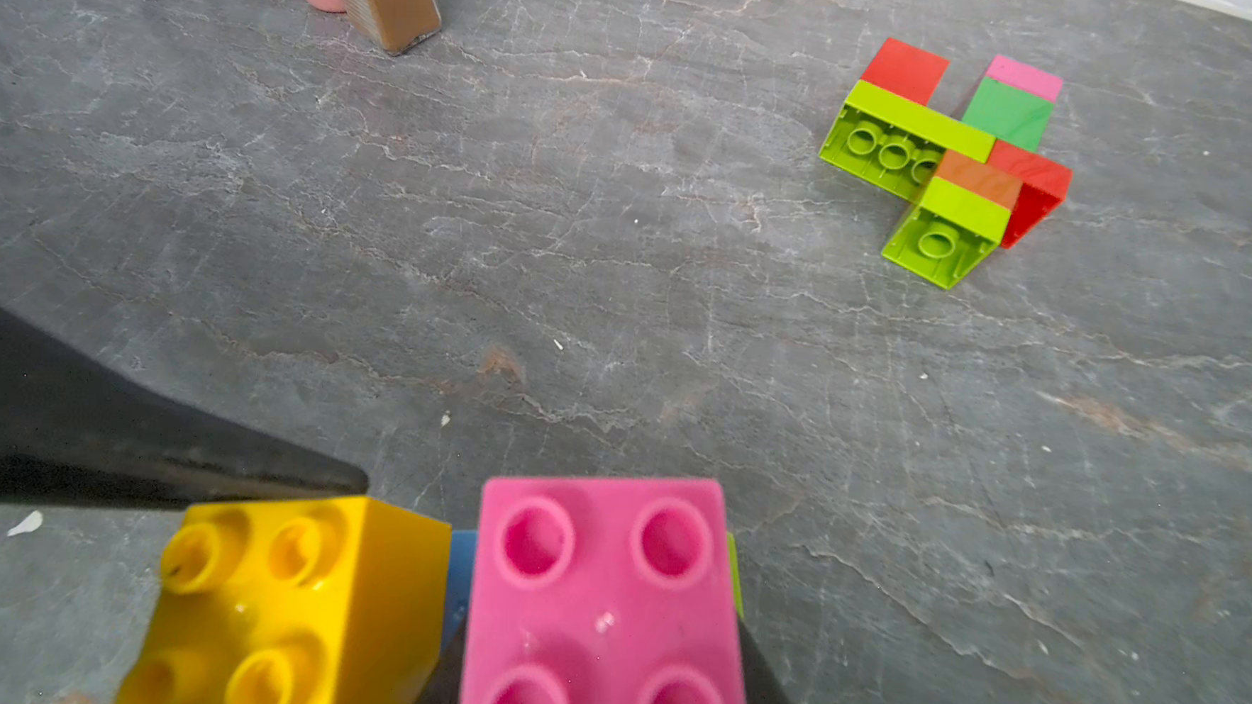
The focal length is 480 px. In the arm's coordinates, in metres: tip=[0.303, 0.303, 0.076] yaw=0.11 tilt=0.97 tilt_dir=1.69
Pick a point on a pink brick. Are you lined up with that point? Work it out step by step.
Pink brick: pixel (604, 666)
Going straight down, the gripper lands at: (600, 600)
Gap right in the picture ≈ 0.000 m
Gap up in the picture ≈ -0.007 m
Picture right, in the arm's axes = (cos(yaw), sin(yaw)) = (cos(0.11), sin(0.11)) = (0.994, 0.110)
Picture up, in the arm's axes = (-sin(yaw), cos(yaw)) = (-0.110, 0.994)
Move = gap right × picture right + gap up × picture up = 0.000 × (0.994, 0.110) + (-0.007) × (-0.110, 0.994) = (0.001, -0.007) m
Goal = tip + move = (0.303, 0.303) + (0.001, -0.007) = (0.304, 0.296) m
Length of the move = √(0.001² + (-0.007)²) = 0.007 m
Lined up (within 0.02 m)? 0.007 < 0.02, so yes
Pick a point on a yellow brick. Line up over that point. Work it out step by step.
Yellow brick: pixel (291, 648)
Going straight down, the gripper lands at: (600, 600)
Gap right in the picture ≈ -0.043 m
Gap up in the picture ≈ -0.007 m
Picture right, in the arm's axes = (cos(yaw), sin(yaw)) = (cos(0.11), sin(0.11)) = (0.994, 0.110)
Picture up, in the arm's axes = (-sin(yaw), cos(yaw)) = (-0.110, 0.994)
Move = gap right × picture right + gap up × picture up = -0.043 × (0.994, 0.110) + (-0.007) × (-0.110, 0.994) = (-0.042, -0.012) m
Goal = tip + move = (0.303, 0.303) + (-0.042, -0.012) = (0.261, 0.291) m
Length of the move = √((-0.042)² + (-0.012)²) = 0.044 m
Already lined up (within 0.02 m)? 0.044 ≥ 0.02, so no
